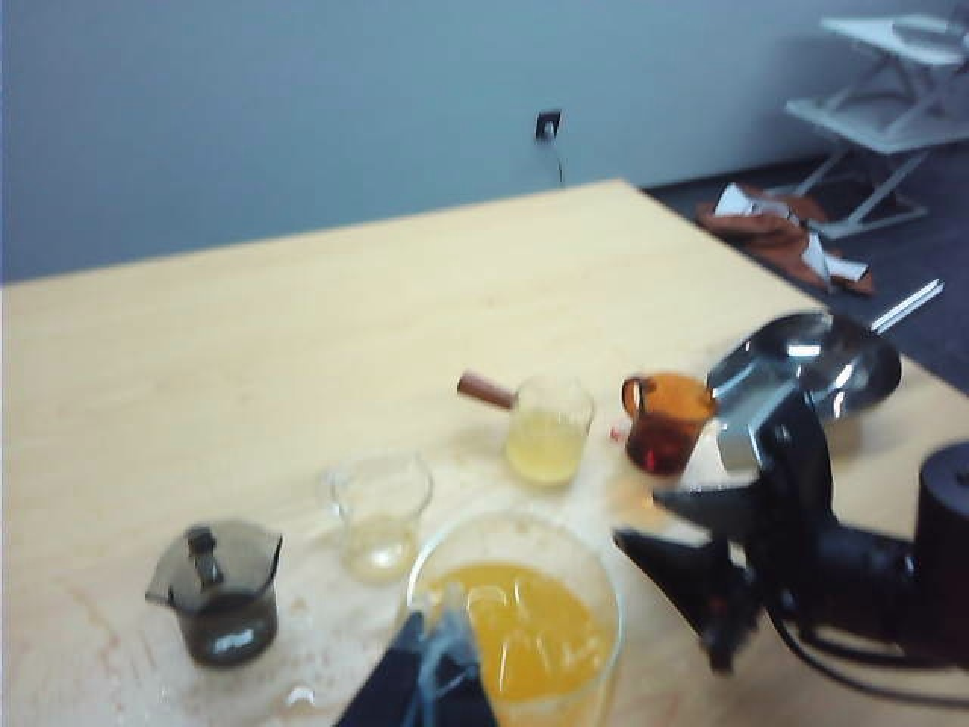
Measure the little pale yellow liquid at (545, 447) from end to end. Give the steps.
True span ≈ 5.5 cm
Endpoints: (508, 438), (580, 456)
Apparent span = sqrt((580 - 508)^2 + (456 - 438)^2) = 74 px
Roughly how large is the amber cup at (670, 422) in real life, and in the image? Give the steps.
True span ≈ 7.7 cm
Endpoints: (667, 372), (673, 472)
Apparent span = sqrt((673 - 667)^2 + (472 - 372)^2) = 100 px
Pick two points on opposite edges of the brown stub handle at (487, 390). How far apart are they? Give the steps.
True span ≈ 4.4 cm
Endpoints: (461, 380), (514, 401)
Apparent span = sqrt((514 - 461)^2 + (401 - 380)^2) = 57 px
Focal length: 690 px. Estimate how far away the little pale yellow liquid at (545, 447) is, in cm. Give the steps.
Distance from the camera = focal length * true span / apparent span = 690 * 5.5 / 74 = 51.3 cm
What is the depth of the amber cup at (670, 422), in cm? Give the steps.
Distance from the camera = focal length * true span / apparent span = 690 * 7.7 / 100 = 53.1 cm
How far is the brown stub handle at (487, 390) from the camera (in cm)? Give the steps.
Distance from the camera = focal length * true span / apparent span = 690 * 4.4 / 57 = 53.3 cm
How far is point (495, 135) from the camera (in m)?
2.235
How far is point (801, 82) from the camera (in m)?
2.915
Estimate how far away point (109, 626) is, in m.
0.387
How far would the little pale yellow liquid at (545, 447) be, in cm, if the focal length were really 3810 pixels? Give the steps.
Distance from the camera = focal length * true span / apparent span = 3810 * 5.5 / 74 = 283.2 cm
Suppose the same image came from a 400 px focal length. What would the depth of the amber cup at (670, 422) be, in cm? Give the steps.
Distance from the camera = focal length * true span / apparent span = 400 * 7.7 / 100 = 30.8 cm
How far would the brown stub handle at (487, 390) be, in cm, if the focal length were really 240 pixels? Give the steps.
Distance from the camera = focal length * true span / apparent span = 240 * 4.4 / 57 = 18.5 cm
